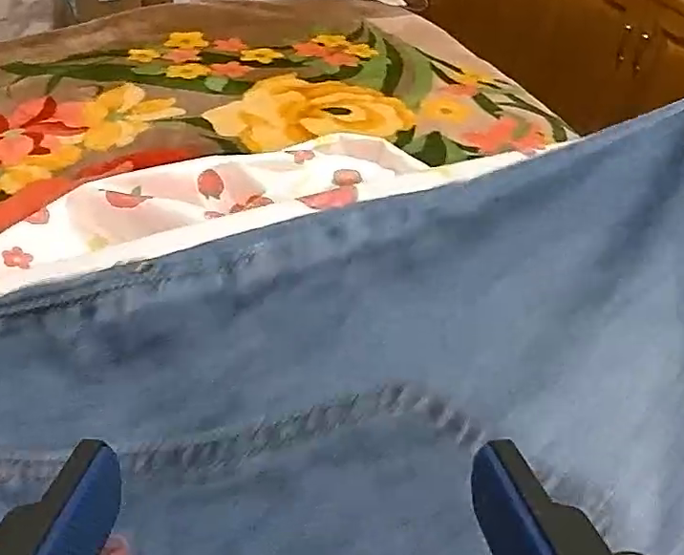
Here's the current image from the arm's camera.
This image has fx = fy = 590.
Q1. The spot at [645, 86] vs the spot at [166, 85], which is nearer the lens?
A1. spot at [166, 85]

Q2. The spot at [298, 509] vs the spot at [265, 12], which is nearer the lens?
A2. spot at [298, 509]

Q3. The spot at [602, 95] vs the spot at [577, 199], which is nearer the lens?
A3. spot at [577, 199]

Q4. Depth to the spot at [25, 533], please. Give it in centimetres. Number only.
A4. 7.7

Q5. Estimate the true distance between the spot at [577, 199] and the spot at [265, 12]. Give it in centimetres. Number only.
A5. 105.6

